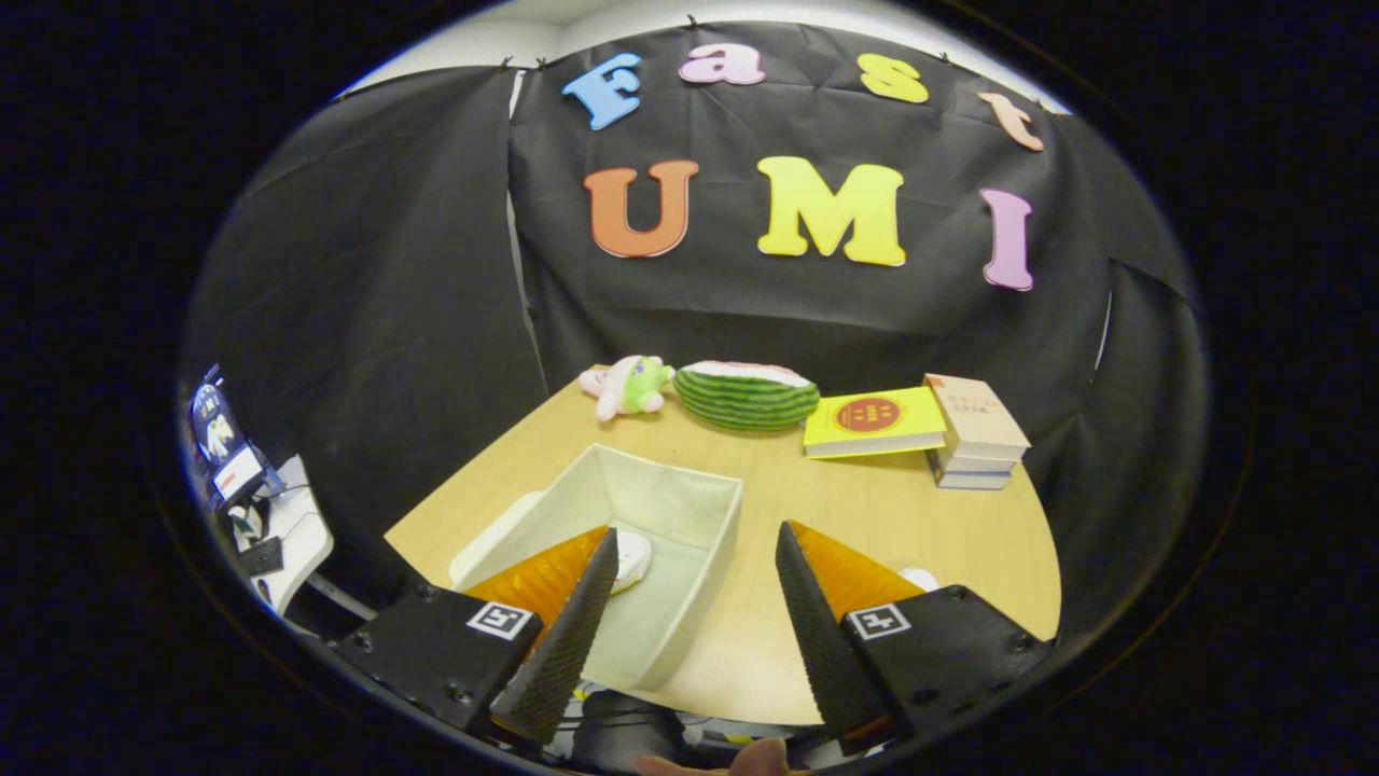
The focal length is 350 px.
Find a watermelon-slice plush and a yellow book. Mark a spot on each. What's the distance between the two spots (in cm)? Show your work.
Watermelon-slice plush: at (749, 397), depth ≈ 65.9 cm
Yellow book: at (888, 421), depth ≈ 59.7 cm
Gap across the image ≈ 26.6 cm
Depth gap = 65.9 - 59.7 = 6.2 cm
Total distance = sqrt(gap across the image^2 + depth gap^2) = sqrt(26.6^2 + 6.2^2) = 27.3 cm
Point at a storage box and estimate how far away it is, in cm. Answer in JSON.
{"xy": [668, 502], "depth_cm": 41.5}
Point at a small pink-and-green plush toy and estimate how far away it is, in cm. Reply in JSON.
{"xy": [625, 384], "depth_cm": 73.4}
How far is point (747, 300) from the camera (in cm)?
86.4
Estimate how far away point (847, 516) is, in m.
0.501
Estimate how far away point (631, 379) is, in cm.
73.6
